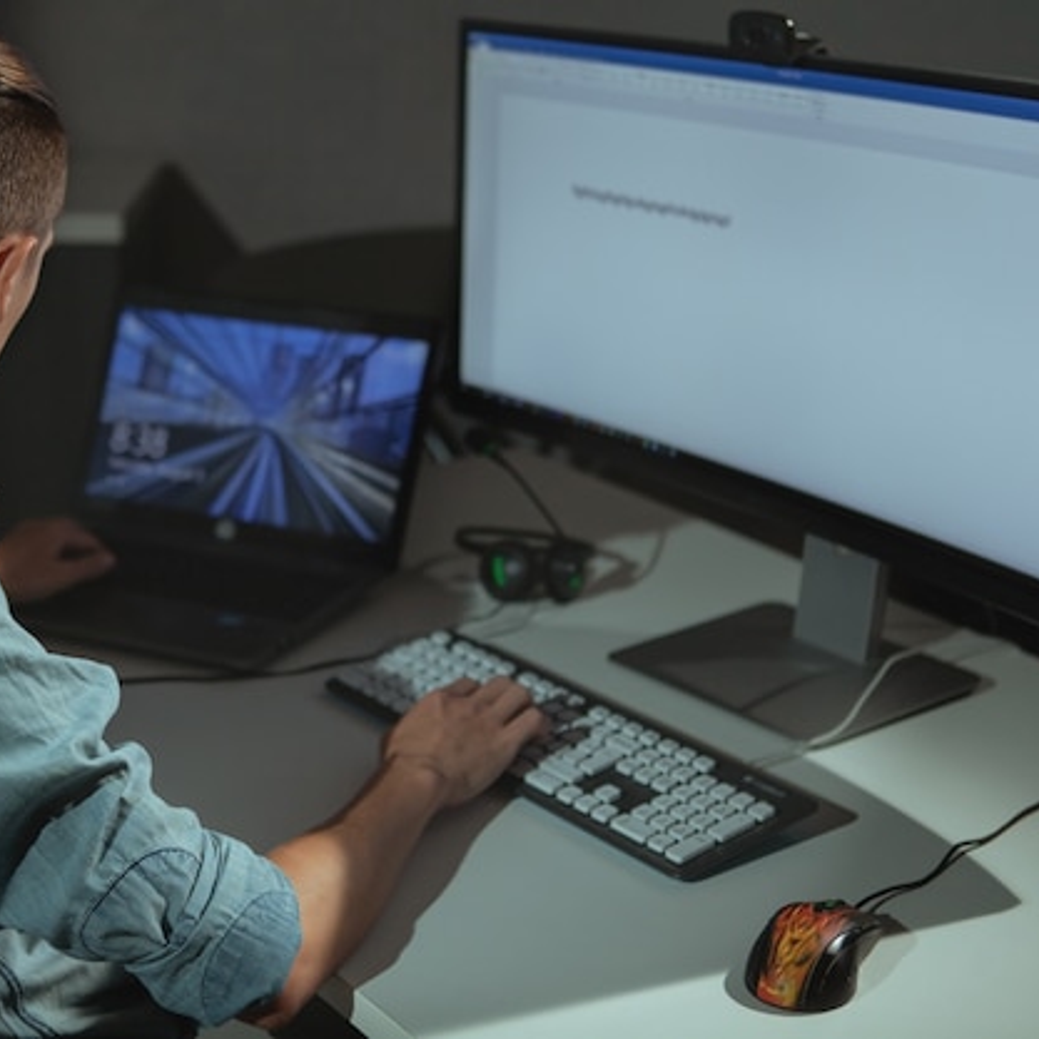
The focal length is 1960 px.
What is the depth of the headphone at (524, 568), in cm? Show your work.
Edges: (454, 542), (594, 553)
Actual size across the view ≈ 12.8 cm
Apparent size = √((594 - 454)² + (553 - 542)²) = 140 px
Distance from the camera = focal length · actual size / apparent size = 1960 · 12.8 / 140 = 179.2 cm
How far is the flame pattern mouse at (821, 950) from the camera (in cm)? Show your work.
Edges: (749, 952), (871, 951)
Actual size across the view ≈ 7.5 cm
Apparent size = √((871 - 749)² + (952 - 951)²) = 122 px
Distance from the camera = focal length · actual size / apparent size = 1960 · 7.5 / 122 = 120.5 cm
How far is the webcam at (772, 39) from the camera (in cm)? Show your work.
Edges: (728, 35), (827, 50)
Actual size across the view ≈ 7.7 cm
Apparent size = √((827 - 728)² + (50 - 35)²) = 100 px
Distance from the camera = focal length · actual size / apparent size = 1960 · 7.7 / 100 = 150.9 cm
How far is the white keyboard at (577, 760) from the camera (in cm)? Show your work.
Edges: (372, 658), (772, 850)
Actual size across the view ≈ 32.4 cm
Apparent size = √((772 - 372)² + (850 - 658)²) = 444 px
Distance from the camera = focal length · actual size / apparent size = 1960 · 32.4 / 444 = 143.0 cm
